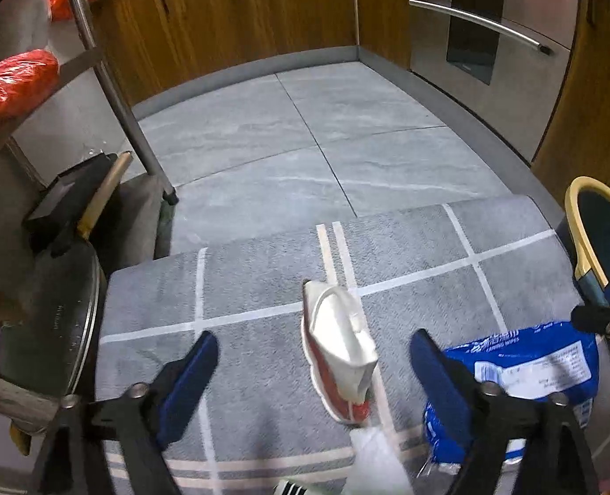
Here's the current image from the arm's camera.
Q1. Pick the farther one: point (129,397) or point (407,175).
A1. Point (407,175).

Q2. Find the real distance, not the image one, between point (455,219) and point (263,165). Answer in mm. No need to be exact.
A2. 554 mm.

Q3. Find the distance between point (225,84) and the camera. Answer in mm. No need to be exact.
A3. 1120 mm.

Q4. Can you tell how far point (413,326) is from the camera, in mm? No need to be exact.
A4. 188 mm.

Q5. More than 300 mm between the camera and point (263,165)?
A5. Yes.

Q6. i need the depth for point (469,106)
Answer in mm. No need to be exact.
A6. 595 mm.

